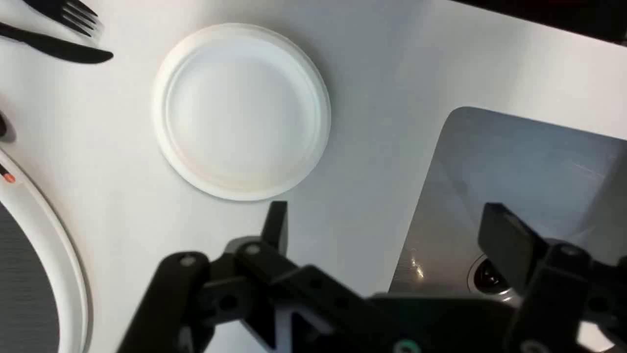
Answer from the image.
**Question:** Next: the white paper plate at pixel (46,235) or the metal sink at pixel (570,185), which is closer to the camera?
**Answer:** the white paper plate

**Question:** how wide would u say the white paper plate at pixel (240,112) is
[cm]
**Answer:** 15.4 cm

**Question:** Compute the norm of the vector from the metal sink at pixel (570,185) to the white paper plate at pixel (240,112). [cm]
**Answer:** 56.0 cm

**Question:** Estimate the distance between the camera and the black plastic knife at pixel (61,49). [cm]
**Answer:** 29.7 cm

